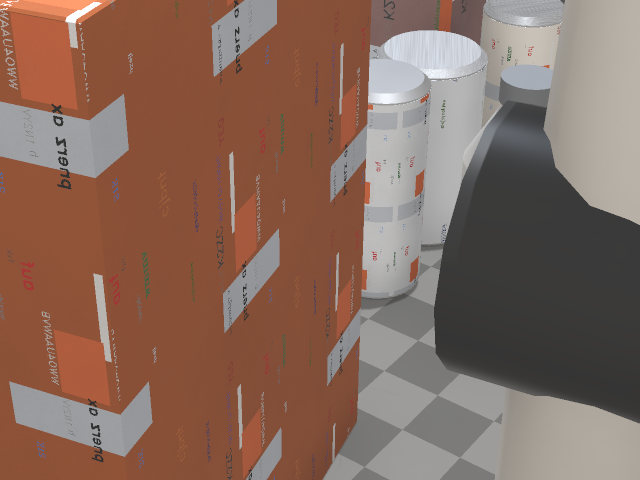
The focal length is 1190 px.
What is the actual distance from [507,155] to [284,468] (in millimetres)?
208

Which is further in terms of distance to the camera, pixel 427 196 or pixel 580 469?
pixel 427 196

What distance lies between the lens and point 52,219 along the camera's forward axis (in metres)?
0.328

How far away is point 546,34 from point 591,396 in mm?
403

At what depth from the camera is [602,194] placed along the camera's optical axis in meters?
0.349

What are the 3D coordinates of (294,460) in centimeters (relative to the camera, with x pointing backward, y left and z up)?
(-52.8, 1.1, -9.8)

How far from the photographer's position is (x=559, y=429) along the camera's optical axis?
1.282 ft

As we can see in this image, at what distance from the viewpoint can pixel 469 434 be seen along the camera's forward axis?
606 millimetres

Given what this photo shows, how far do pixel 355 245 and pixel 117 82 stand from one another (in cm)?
24.4

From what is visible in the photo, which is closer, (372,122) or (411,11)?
(372,122)

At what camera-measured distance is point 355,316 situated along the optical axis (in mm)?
568

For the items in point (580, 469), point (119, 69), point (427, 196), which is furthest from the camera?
point (427, 196)

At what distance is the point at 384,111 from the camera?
2.078 feet

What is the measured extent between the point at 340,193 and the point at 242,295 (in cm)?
9.5

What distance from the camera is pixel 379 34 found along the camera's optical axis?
2.579 feet

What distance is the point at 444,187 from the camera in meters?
0.727

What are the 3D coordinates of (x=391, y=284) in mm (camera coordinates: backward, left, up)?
(-695, -42, -26)

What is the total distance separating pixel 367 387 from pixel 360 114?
0.184m

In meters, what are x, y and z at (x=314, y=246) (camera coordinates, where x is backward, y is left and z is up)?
(-0.491, 0.002, -0.003)

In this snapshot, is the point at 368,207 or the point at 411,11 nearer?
the point at 368,207

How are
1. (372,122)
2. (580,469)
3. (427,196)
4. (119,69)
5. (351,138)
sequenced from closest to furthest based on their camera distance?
(119,69)
(580,469)
(351,138)
(372,122)
(427,196)

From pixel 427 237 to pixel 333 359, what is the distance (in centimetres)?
21.2

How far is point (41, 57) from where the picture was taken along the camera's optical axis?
0.301 meters
